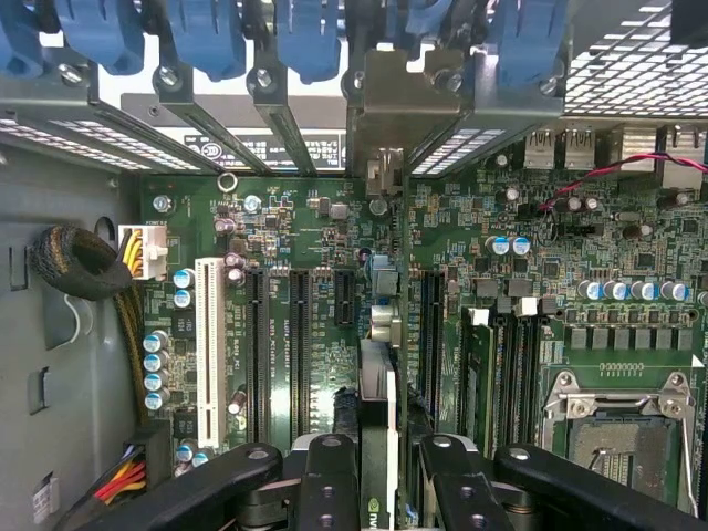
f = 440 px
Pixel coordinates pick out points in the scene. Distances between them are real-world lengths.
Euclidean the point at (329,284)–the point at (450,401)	8.1 cm
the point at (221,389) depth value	20.1 cm
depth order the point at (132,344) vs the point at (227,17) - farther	The point at (132,344)
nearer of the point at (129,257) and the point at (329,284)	The point at (129,257)
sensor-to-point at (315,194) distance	20.2 cm
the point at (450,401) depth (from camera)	21.0 cm
